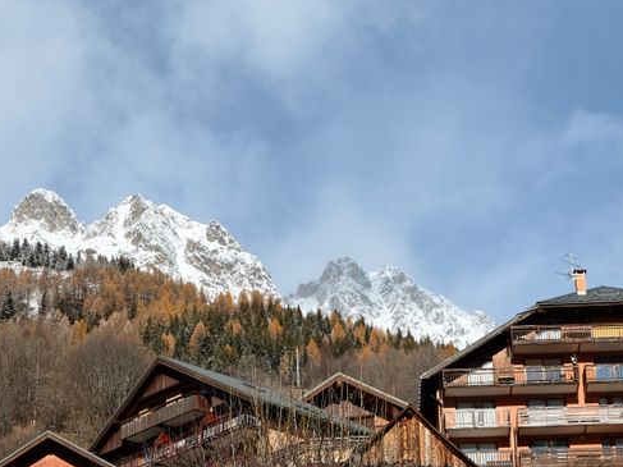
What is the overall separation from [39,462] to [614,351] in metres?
29.6

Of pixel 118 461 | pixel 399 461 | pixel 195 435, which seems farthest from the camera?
pixel 118 461

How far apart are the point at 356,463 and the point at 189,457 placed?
15.9 meters

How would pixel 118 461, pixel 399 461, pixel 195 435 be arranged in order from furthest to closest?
pixel 118 461 → pixel 195 435 → pixel 399 461

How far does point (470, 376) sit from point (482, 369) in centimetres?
73

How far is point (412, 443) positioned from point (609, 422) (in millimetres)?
20982

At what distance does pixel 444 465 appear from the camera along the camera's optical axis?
43.6 meters

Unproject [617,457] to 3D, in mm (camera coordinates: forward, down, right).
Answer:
(57813, 9791, 13370)

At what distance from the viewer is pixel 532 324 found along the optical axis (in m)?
62.2

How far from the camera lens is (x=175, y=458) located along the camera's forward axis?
42156 millimetres

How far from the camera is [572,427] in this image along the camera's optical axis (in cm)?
6045

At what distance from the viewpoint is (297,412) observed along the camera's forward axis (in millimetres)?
31640

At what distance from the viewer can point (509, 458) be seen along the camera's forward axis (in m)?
58.8

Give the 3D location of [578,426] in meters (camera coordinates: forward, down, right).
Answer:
(60.51, 8.83, 12.22)

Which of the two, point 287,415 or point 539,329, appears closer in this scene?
point 287,415

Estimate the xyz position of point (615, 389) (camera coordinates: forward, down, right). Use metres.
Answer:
(61.70, 7.27, 14.18)

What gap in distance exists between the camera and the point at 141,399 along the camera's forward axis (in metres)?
59.5

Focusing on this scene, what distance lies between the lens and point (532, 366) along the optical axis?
62214mm

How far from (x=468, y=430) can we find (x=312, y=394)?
14.0 metres

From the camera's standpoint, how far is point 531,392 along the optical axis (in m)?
61.7

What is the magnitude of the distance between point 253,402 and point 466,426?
2709 centimetres

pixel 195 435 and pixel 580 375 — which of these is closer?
pixel 195 435

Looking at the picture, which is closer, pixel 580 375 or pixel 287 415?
pixel 287 415
